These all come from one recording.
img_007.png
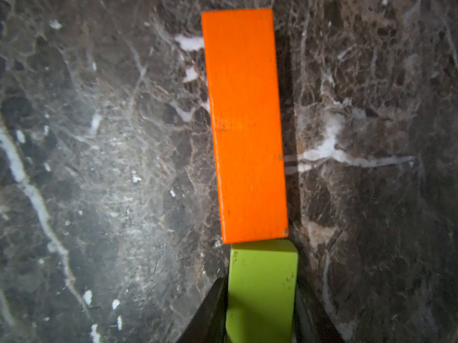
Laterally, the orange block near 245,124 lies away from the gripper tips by 0.2 inches left.
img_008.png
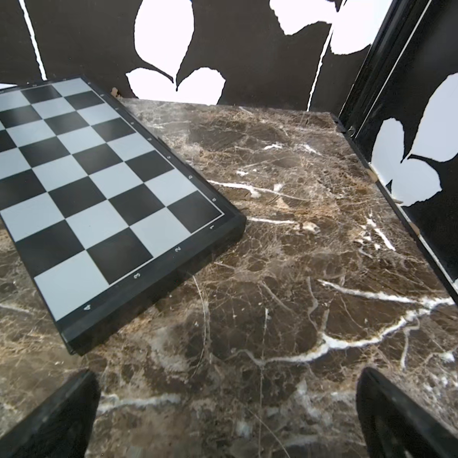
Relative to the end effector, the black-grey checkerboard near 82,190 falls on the left.
